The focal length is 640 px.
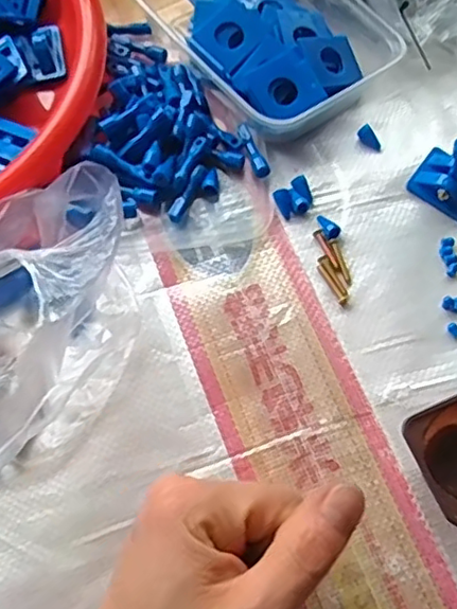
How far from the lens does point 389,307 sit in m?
0.344

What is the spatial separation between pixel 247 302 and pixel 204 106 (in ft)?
0.445

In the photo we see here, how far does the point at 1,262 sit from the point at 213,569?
159mm

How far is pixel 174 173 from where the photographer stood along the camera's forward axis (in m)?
0.377

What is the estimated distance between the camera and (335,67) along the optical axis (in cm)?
40.1

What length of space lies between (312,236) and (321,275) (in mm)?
26

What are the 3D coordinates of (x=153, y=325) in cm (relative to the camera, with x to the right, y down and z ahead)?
(-3.8, 1.2, 35.1)

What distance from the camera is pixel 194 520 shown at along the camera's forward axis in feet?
0.733

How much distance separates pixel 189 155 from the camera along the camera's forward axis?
0.381 m

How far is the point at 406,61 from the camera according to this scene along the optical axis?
1.398 ft

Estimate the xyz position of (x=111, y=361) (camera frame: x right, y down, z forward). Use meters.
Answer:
(-0.056, 0.029, 0.330)

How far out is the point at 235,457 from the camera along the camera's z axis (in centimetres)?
31.4

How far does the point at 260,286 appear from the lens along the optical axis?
355mm

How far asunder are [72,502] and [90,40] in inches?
10.46

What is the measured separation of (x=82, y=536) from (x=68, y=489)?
0.023 m

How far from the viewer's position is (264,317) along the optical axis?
0.346 m

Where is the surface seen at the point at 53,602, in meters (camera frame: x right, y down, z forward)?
(-0.074, 0.130, 0.291)
